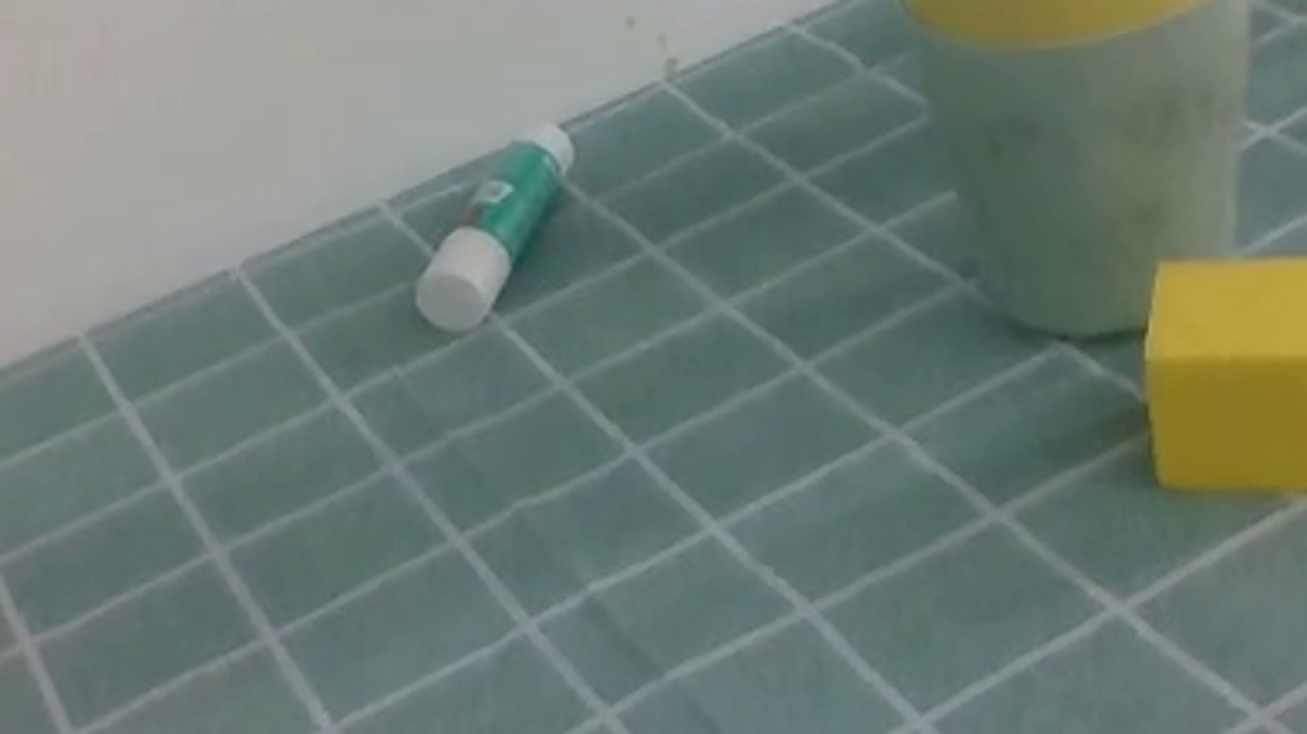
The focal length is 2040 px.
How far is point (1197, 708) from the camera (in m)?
0.38
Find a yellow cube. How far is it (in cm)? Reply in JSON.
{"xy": [1248, 331], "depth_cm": 41.2}
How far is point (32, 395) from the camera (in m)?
0.58
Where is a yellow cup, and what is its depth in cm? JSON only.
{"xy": [1015, 5], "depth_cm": 41.7}
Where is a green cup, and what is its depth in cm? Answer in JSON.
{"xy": [1089, 149], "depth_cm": 43.8}
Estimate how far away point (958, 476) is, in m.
0.45
